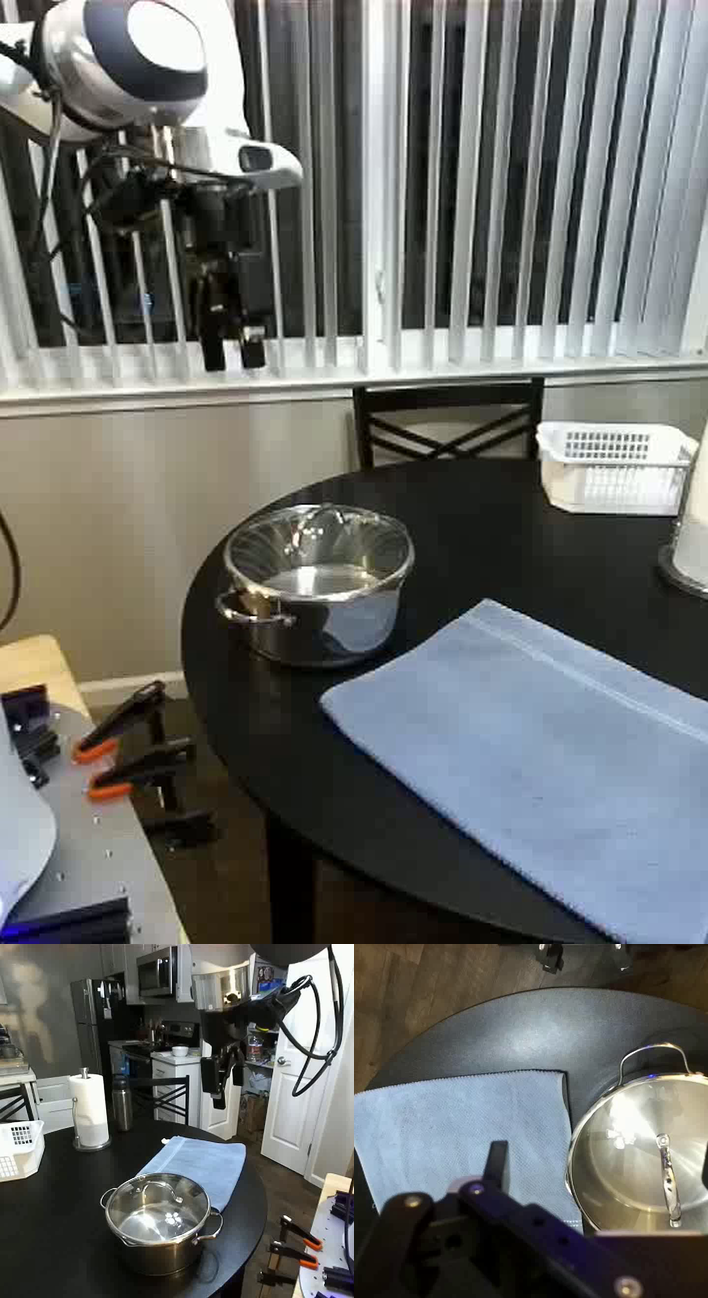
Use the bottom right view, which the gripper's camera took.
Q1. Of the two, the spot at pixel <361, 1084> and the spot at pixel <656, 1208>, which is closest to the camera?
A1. the spot at pixel <656, 1208>

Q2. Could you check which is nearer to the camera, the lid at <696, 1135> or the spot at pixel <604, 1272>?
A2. The spot at pixel <604, 1272>, it seems.

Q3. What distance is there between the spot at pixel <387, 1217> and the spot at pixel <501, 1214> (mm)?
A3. 32 millimeters

